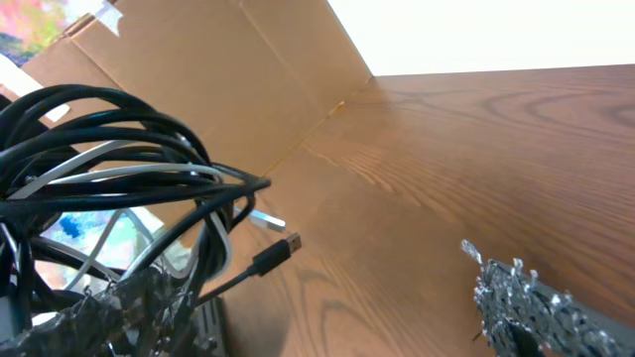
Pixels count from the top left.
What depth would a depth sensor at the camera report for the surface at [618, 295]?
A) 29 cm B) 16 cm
A) 29 cm
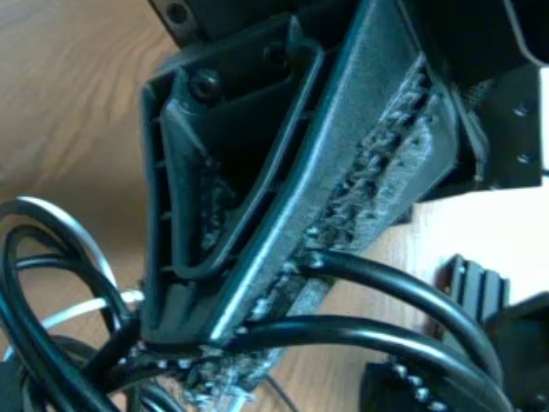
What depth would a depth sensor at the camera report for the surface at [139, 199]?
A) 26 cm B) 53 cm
B) 53 cm
